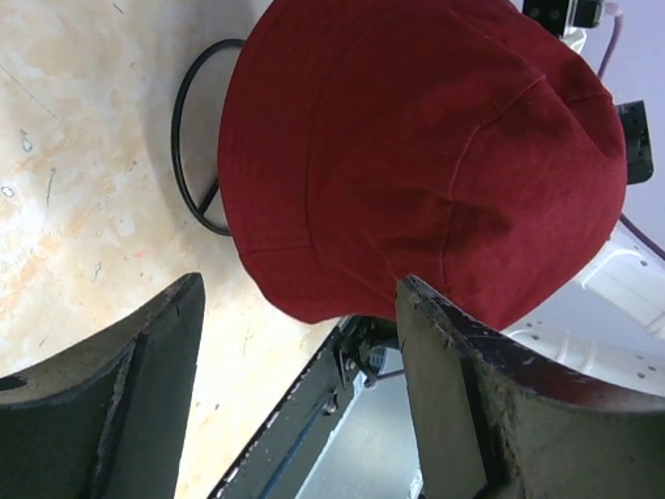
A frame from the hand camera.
Measured along the approach axis, the fingertips are short of the dark red hat at pixel <412, 131> by 96 millimeters.
Lining my fingers up with the dark red hat at pixel <412, 131> takes a sideways move of 49 millimeters right.
